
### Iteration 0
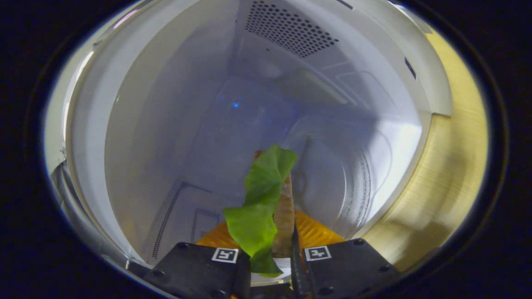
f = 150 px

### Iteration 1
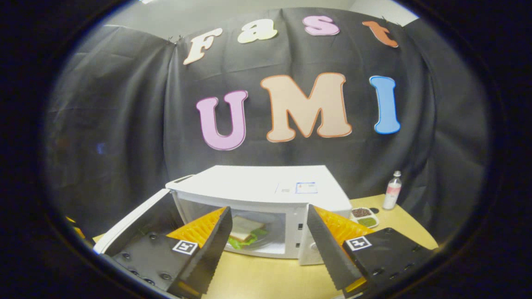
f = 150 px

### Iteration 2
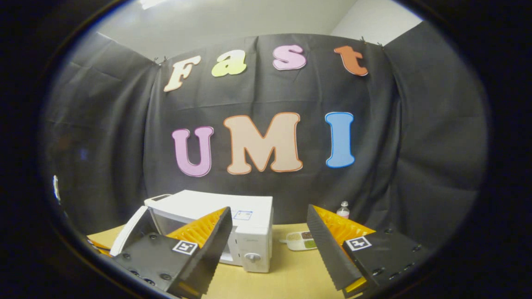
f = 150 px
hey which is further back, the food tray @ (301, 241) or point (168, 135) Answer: point (168, 135)
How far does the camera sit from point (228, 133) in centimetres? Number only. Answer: 75.2
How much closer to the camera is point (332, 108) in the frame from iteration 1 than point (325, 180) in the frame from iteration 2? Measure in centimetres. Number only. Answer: 13.7
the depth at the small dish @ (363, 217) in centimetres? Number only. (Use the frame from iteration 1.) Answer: 45.1
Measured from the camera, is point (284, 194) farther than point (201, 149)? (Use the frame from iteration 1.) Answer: nope
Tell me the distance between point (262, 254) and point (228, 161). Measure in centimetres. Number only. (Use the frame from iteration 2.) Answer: 54.6
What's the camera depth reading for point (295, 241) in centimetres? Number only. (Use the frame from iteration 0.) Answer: 8.0
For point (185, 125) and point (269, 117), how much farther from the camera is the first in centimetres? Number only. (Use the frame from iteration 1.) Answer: 10.7
